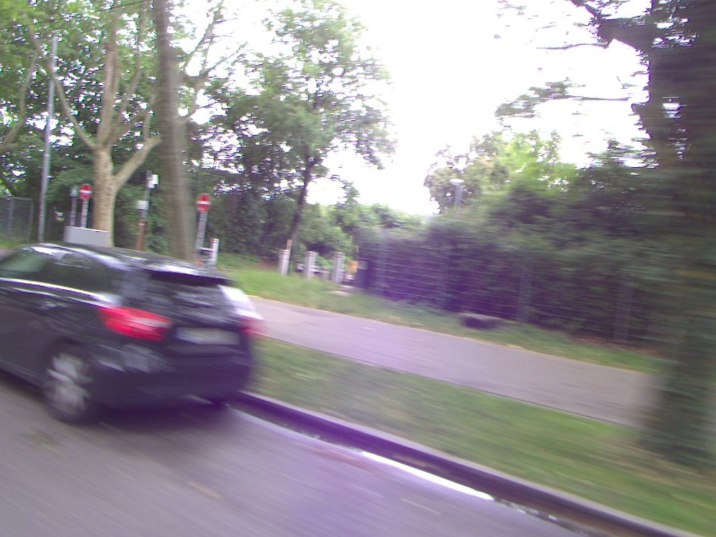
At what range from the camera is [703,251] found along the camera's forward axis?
15.8 ft

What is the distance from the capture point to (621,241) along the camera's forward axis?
44.2 ft

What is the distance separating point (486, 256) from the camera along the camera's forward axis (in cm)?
1561

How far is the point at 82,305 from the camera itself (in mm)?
4831

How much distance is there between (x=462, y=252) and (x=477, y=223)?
248cm

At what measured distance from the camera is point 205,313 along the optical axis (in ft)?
16.4

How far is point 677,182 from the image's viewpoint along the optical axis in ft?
15.7

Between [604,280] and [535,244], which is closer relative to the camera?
[604,280]

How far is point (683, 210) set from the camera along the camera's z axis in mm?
4913

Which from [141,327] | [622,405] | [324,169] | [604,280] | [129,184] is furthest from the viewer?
[324,169]

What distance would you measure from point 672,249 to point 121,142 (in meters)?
27.9

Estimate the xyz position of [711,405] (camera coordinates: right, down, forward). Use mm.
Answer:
(3191, 1189, 4921)

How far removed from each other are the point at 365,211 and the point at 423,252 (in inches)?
856

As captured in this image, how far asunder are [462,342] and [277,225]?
22092 millimetres

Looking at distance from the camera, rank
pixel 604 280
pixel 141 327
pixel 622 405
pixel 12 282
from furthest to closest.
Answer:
pixel 604 280, pixel 622 405, pixel 12 282, pixel 141 327

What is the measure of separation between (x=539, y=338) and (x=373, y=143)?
57.9ft

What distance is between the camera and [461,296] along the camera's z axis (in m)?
16.6

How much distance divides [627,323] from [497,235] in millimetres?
4670

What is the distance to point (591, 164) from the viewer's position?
17.0 m

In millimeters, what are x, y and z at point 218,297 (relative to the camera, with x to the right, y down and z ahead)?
(-1265, 259, 5235)

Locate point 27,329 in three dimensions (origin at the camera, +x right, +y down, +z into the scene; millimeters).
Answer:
(-2872, 509, 5101)

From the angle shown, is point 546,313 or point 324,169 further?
point 324,169

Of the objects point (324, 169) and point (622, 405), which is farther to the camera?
point (324, 169)
